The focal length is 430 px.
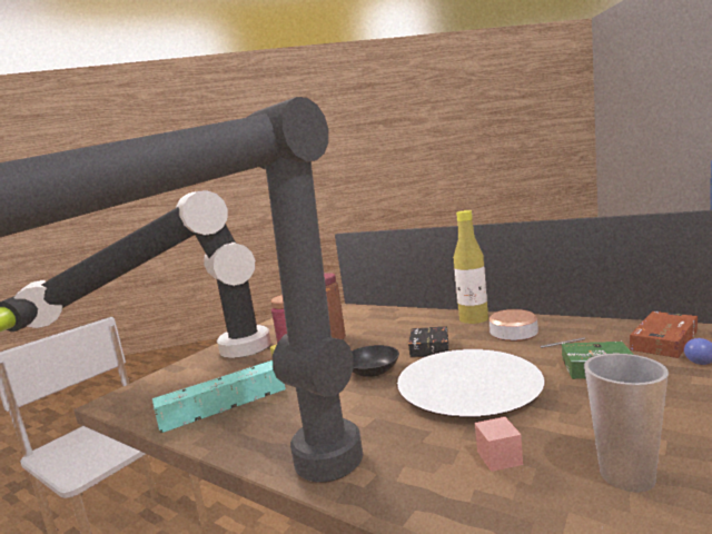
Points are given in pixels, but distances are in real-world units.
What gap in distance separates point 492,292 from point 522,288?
0.08 meters

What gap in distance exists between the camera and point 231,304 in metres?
0.90

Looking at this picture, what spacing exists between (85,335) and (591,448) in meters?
1.83

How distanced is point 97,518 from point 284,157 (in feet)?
7.02

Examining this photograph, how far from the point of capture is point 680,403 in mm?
535

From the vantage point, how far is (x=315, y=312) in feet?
1.53

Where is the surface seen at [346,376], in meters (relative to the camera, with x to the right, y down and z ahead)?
(-0.011, 0.123, 0.488)

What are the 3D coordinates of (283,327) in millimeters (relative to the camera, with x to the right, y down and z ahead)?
(-146, 121, 868)

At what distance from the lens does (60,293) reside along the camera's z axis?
87.0cm

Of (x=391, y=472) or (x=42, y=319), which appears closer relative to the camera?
(x=391, y=472)

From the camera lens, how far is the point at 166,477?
2091 mm

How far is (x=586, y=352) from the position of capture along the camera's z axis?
643mm

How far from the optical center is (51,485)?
137.7cm

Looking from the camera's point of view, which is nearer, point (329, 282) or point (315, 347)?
point (315, 347)

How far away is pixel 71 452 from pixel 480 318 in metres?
1.53

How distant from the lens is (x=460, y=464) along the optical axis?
480mm

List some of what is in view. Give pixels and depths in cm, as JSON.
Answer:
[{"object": "cup", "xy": [626, 417], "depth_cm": 38.9}, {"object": "bottle", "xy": [470, 273], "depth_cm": 88.4}, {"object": "can", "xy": [513, 325], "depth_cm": 77.8}, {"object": "box", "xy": [428, 342], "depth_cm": 76.8}]

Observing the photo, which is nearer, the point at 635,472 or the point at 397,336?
the point at 635,472
